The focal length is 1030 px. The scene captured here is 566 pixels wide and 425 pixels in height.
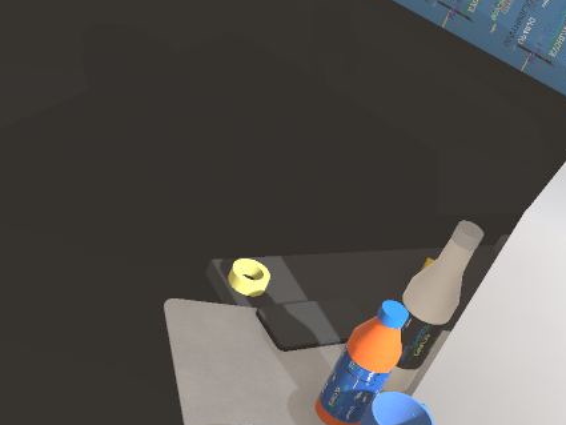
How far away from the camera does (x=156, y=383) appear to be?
7.506 ft

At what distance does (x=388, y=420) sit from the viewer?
1.088 metres

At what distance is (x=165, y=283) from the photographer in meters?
2.573

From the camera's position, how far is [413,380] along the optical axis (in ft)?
4.110

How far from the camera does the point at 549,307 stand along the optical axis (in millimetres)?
1019

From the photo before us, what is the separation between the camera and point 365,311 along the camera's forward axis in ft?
4.378

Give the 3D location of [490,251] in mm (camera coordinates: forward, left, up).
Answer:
(1563, -315, -59)

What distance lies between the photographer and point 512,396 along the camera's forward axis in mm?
1076

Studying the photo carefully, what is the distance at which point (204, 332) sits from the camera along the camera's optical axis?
1190 mm

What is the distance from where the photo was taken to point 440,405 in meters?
1.125
